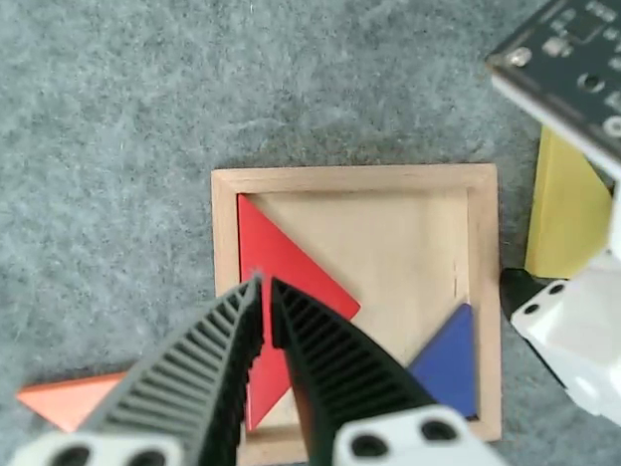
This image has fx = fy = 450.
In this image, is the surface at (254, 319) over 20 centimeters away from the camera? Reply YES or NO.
NO.

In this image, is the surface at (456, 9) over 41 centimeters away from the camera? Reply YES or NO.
NO.

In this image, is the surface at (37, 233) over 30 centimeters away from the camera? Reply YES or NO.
NO.

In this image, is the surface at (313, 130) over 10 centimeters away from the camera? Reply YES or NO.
YES.

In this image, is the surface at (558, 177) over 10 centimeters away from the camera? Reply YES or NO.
YES.

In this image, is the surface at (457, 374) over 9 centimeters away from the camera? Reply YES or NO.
YES.

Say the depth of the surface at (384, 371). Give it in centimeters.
9.1 centimeters.

